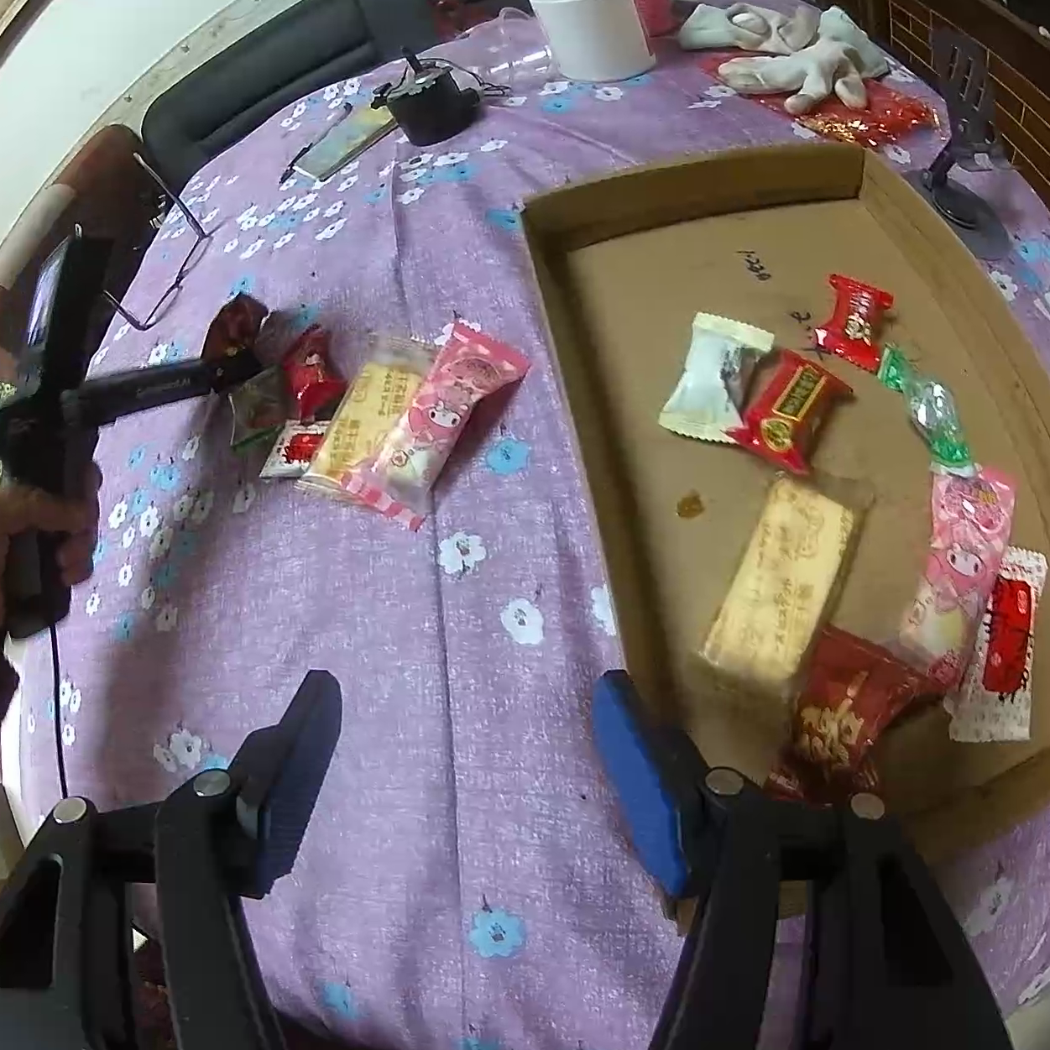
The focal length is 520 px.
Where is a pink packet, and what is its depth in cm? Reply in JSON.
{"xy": [472, 364], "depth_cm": 22.6}
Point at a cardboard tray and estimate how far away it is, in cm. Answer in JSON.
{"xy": [636, 250], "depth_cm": 22.2}
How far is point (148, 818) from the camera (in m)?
0.067
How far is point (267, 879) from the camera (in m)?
0.065
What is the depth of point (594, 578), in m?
0.191
